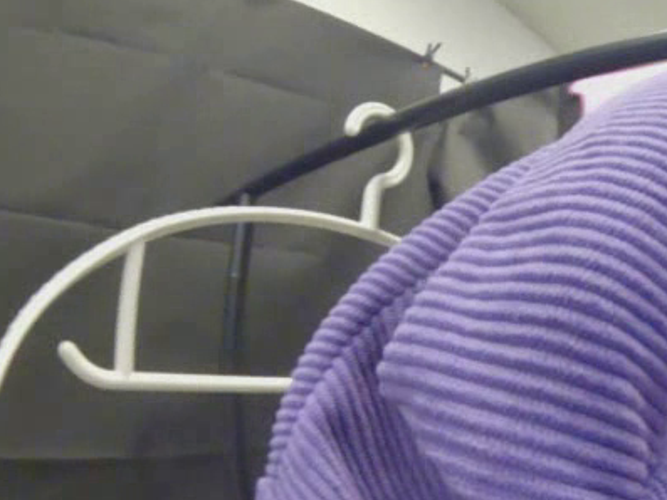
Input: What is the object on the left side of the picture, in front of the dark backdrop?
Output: It is an empty-looking white clothes hanger.
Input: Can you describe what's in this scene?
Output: A white hanger hooks over a curved black rail, with a ribbed purple piece of fabric or clothing filling the right side of the view. Behind them is a dark, creased sheet, with a pale wall showing above it.
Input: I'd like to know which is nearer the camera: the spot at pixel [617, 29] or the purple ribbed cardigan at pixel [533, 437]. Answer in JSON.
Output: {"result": "purple ribbed cardigan at pixel [533, 437]"}
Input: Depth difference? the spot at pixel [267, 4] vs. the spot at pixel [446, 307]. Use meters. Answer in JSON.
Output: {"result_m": 1.28}
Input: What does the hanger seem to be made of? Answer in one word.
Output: Plastic
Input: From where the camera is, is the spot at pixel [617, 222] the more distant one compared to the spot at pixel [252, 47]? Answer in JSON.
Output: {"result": false}
